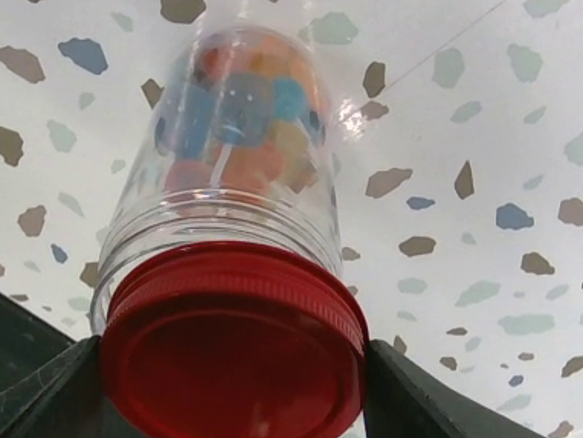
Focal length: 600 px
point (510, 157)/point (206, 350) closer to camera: Point (206, 350).
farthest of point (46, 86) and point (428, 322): Point (428, 322).
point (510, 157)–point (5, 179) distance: 21.5 cm.
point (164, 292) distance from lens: 12.1 cm.
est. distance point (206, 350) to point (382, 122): 13.8 cm.
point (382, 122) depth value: 24.4 cm.
